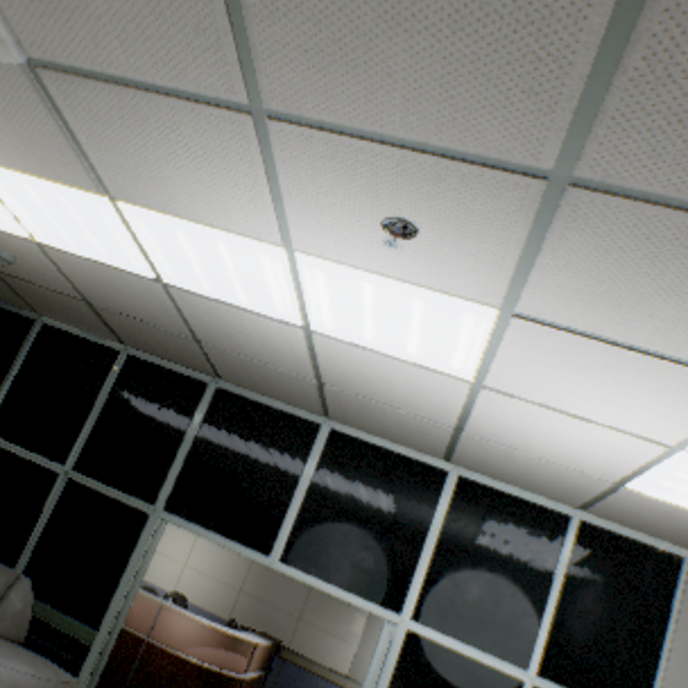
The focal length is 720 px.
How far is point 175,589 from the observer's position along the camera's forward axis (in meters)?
11.5

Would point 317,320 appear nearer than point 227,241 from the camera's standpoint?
No

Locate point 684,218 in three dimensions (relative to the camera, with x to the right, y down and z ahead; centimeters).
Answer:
(97, -37, 236)

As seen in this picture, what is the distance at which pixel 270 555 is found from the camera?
584 cm

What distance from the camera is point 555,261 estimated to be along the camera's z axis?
2801mm

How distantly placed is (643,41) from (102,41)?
166cm

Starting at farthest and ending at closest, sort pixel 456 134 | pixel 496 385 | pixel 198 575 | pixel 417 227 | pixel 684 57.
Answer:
pixel 198 575 → pixel 496 385 → pixel 417 227 → pixel 456 134 → pixel 684 57

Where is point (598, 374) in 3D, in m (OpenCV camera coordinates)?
(1.11, 0.14, 3.57)

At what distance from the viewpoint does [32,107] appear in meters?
2.99

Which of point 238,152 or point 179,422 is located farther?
point 179,422

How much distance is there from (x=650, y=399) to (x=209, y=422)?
3715 millimetres

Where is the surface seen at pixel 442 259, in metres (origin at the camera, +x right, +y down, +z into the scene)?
(0.37, -0.34, 3.05)

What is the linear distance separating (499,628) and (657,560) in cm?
125

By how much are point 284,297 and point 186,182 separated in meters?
1.05

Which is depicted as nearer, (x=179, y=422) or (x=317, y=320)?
(x=317, y=320)

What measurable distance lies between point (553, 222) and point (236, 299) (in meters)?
2.20

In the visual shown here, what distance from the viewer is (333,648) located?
11141mm

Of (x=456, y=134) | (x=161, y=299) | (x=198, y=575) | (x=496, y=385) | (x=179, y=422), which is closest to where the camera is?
(x=456, y=134)

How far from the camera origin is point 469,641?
5.63 metres

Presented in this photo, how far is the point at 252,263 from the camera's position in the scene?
12.3 ft

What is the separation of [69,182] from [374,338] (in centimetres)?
186

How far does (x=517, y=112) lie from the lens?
2148mm

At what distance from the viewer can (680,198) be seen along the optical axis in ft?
7.49
